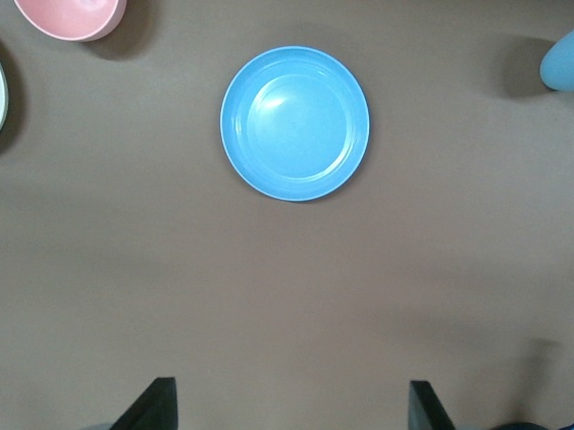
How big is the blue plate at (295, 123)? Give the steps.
Actual size ≈ 20.1 cm
Edges: (295, 46), (295, 201)
Size in pixels = 201 - 46 = 155 px
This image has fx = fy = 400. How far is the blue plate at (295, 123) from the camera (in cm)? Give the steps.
Depth = focal length * actual size / size in pixels = 400 * 20.1 / 155 = 51.9 cm
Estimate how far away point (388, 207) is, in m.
0.568
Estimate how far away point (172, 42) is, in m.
0.528
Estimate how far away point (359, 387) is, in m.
0.634
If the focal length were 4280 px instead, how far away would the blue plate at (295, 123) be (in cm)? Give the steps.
Depth = focal length * actual size / size in pixels = 4280 * 20.1 / 155 = 555.0 cm
